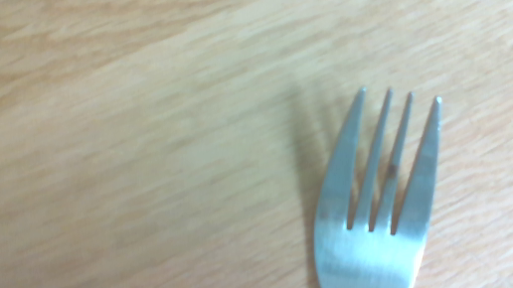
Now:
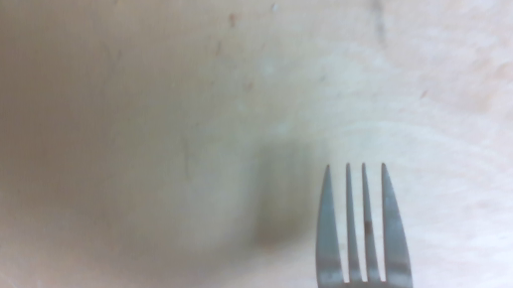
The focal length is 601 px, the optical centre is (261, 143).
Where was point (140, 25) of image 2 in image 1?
out of view
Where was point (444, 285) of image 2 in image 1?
out of view
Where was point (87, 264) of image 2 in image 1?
out of view
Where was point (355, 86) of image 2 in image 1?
out of view
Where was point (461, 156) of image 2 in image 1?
out of view
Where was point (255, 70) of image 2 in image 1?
out of view
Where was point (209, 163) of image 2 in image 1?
out of view
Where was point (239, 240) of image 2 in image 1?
out of view
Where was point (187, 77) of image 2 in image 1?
out of view
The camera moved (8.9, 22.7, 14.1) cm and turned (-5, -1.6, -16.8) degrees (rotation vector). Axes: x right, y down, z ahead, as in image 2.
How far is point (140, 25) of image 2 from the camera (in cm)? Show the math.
In image 1: out of view, so can't triangulate
Depth by eye ≈ 20.4 cm
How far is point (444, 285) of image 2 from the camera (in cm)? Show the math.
In image 1: out of view, so can't triangulate
Depth by eye ≈ 20.8 cm
